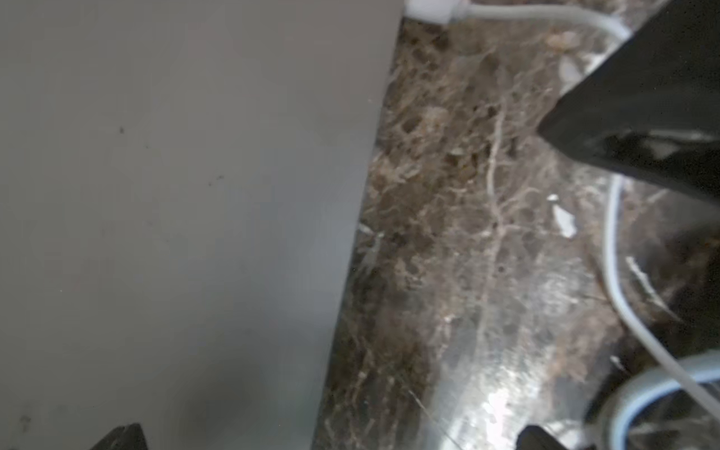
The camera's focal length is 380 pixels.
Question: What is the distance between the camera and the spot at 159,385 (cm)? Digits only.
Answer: 10.7

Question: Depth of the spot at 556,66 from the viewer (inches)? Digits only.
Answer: 5.6

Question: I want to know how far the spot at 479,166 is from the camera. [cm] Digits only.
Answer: 13.7

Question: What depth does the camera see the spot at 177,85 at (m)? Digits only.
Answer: 0.114

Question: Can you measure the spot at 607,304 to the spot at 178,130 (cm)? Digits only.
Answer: 15.3

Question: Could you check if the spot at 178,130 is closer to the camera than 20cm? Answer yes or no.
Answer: yes

